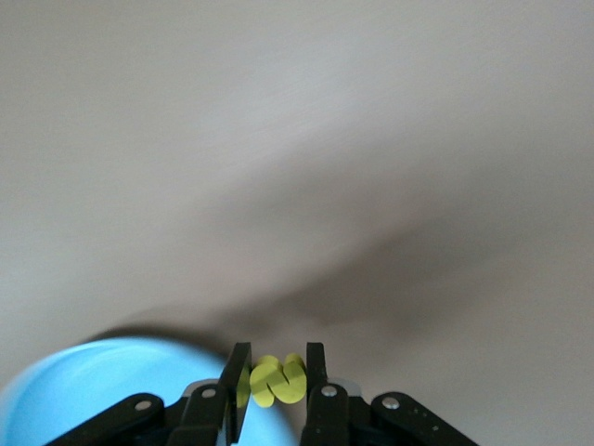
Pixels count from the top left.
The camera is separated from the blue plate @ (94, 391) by 241 mm.
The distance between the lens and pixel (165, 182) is 216 mm.
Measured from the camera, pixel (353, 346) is 230 mm away.
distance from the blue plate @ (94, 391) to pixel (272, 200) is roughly 179 mm
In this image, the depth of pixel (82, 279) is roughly 232 mm.
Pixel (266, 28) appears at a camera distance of 194 mm.
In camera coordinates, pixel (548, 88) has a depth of 192 mm.
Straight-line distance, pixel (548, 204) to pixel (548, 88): 64 mm.
